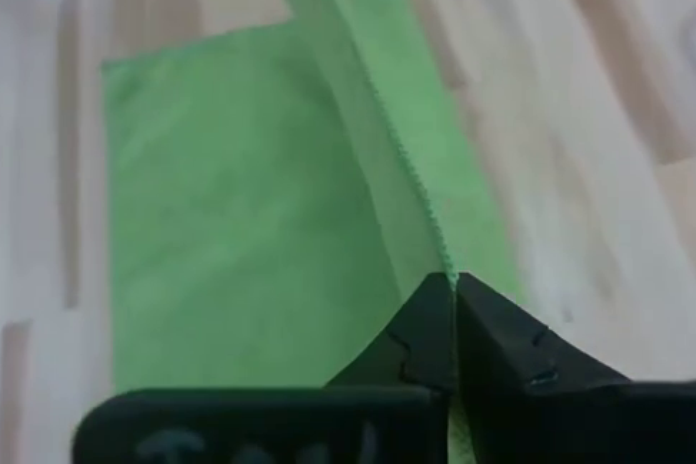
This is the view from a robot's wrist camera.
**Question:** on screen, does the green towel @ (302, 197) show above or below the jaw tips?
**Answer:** above

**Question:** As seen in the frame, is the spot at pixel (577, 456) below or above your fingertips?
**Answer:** below

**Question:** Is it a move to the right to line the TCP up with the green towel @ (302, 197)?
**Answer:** no

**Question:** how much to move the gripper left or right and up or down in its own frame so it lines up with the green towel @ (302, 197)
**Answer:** 7.4 centimeters to the left, 4.0 centimeters down

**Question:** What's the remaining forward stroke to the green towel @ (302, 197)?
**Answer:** 17.8 centimeters

